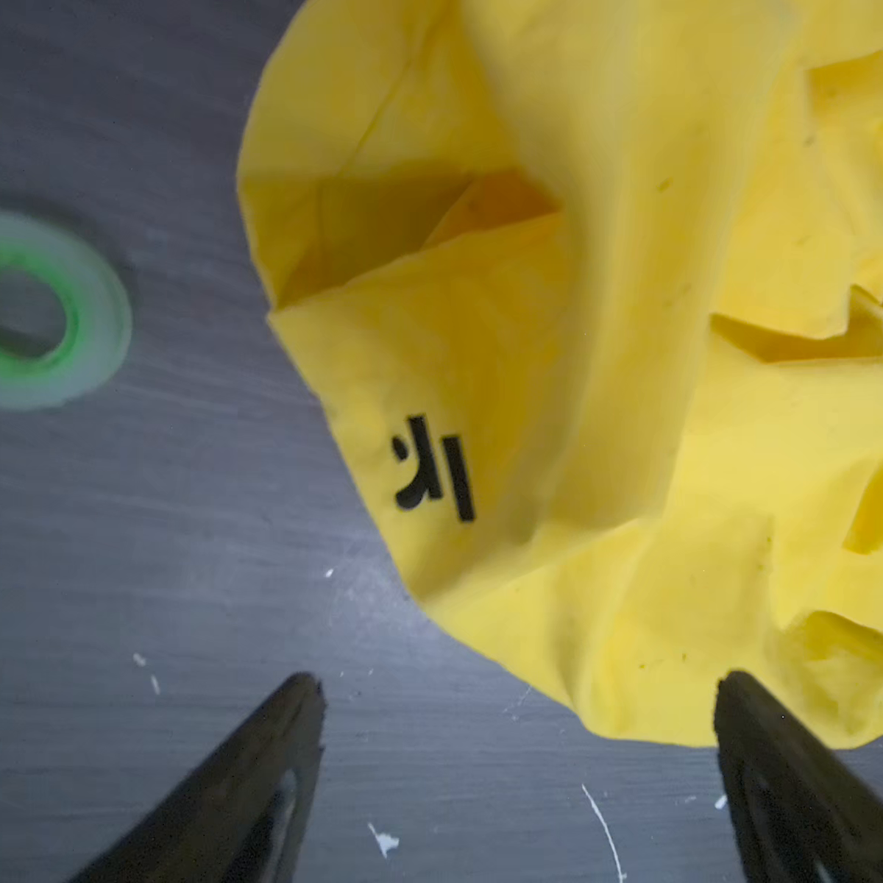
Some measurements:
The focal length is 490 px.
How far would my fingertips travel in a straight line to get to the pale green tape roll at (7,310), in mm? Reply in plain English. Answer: Estimated at 176 mm.
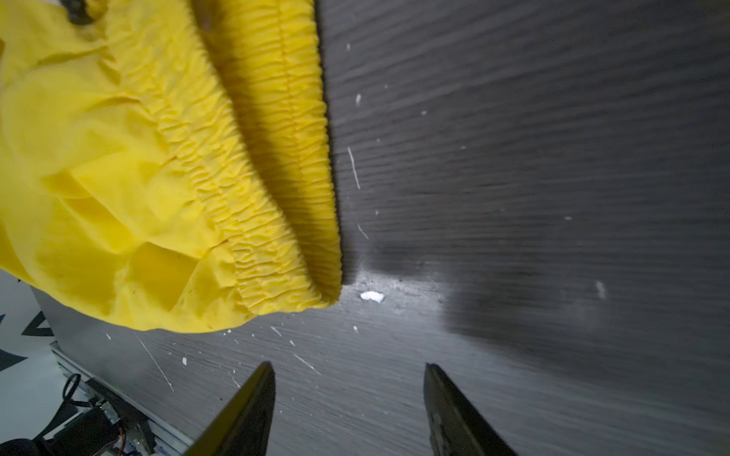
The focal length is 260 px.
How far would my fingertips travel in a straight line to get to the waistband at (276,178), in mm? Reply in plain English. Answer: Estimated at 81 mm.
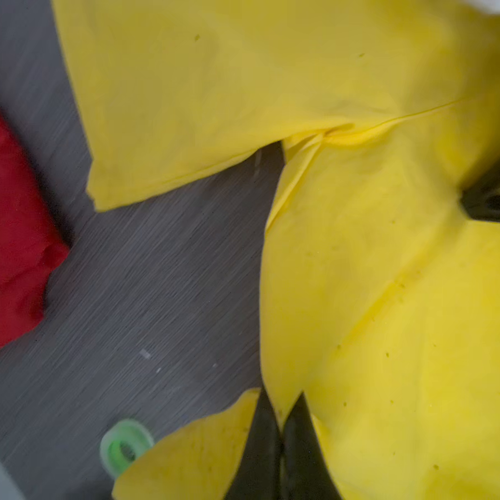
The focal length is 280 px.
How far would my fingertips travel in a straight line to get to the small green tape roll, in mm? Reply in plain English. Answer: Estimated at 249 mm.
